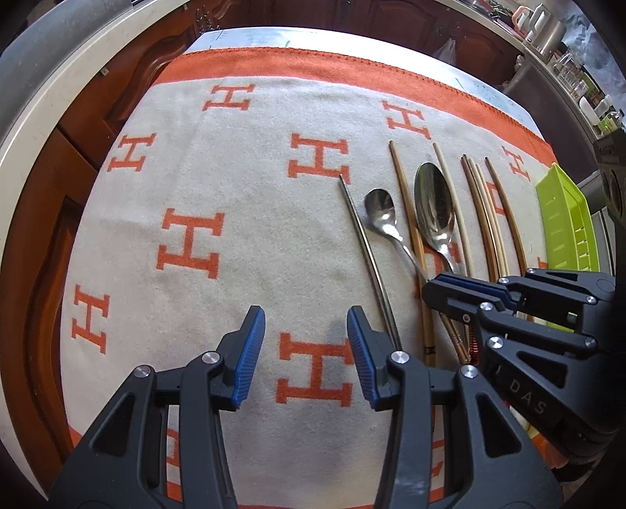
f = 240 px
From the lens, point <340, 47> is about 0.246 m away.
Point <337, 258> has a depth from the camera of 0.151 m.
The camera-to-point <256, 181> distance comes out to 0.164 m.
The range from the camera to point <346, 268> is 0.150 m.
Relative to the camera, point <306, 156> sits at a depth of 0.174 m.
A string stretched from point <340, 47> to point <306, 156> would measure 0.223 m.
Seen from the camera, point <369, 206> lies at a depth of 0.158 m.
